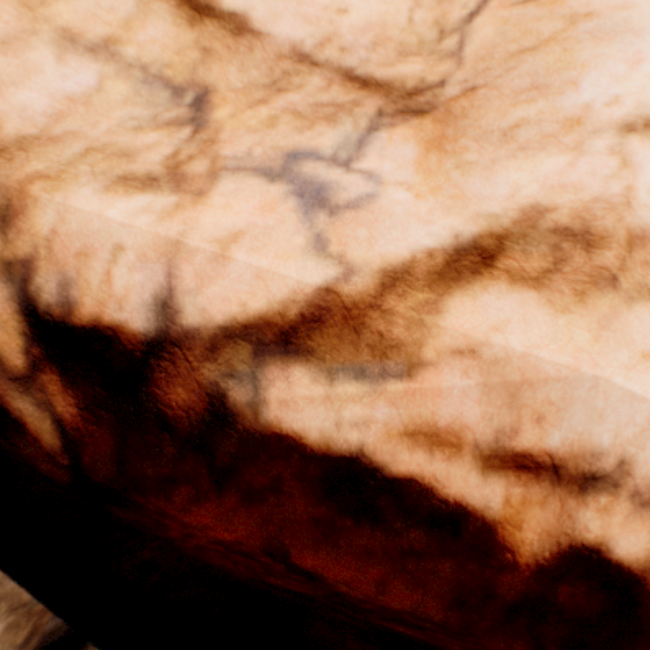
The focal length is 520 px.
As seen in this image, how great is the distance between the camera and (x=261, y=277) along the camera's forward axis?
2.43m

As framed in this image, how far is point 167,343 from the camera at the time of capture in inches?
101

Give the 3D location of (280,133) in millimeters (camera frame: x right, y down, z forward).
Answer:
(-238, -1042, 3075)

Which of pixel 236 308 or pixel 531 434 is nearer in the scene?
pixel 531 434

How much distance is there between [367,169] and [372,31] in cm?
136

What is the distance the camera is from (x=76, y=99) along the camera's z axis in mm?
3123

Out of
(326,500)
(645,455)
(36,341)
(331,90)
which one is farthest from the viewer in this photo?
(331,90)

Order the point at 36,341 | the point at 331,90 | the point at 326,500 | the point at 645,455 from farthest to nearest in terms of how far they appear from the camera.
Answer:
the point at 331,90 > the point at 36,341 > the point at 326,500 > the point at 645,455

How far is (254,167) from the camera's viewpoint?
2.87 m

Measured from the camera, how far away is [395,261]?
2.45 meters

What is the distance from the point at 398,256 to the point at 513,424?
92 centimetres

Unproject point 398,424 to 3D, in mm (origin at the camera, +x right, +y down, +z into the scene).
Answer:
(336, 460, 2319)

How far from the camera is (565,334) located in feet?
7.20

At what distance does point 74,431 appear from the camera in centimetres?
273

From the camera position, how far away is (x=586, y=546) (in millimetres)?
2218

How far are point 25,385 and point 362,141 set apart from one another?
223 cm

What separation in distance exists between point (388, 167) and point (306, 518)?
1.88 m

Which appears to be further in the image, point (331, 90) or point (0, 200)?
point (331, 90)

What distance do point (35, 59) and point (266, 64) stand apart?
1274mm

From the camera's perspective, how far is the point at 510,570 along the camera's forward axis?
2.31m

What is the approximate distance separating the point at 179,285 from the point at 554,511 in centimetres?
201

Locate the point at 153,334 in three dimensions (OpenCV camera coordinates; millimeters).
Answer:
(-826, 62, 2578)
